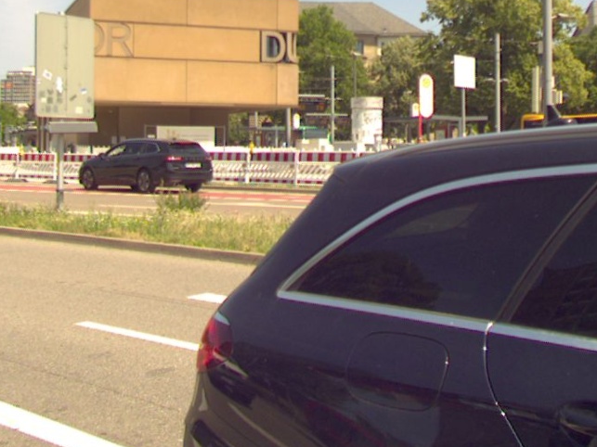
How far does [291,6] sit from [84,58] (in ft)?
85.3

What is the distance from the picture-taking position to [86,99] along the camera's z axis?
15151mm

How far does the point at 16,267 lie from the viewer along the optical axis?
1036 cm

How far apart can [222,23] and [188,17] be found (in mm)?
1467

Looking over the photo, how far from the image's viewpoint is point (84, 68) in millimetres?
15089

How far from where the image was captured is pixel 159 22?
3788 cm

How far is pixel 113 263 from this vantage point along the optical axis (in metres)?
10.5

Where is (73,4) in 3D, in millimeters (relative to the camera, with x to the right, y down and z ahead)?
(-10247, -9616, 40967)

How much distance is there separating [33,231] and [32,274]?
347 centimetres

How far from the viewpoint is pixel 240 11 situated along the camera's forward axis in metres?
39.1

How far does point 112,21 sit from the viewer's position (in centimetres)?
3721

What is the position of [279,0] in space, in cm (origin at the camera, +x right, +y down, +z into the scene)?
(-95, -949, 3972)

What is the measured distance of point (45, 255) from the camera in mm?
11447

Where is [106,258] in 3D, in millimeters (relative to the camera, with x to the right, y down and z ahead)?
(-2313, 377, 11108)

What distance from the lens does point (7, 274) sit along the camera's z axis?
9.83 m

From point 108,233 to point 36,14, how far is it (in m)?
3.88
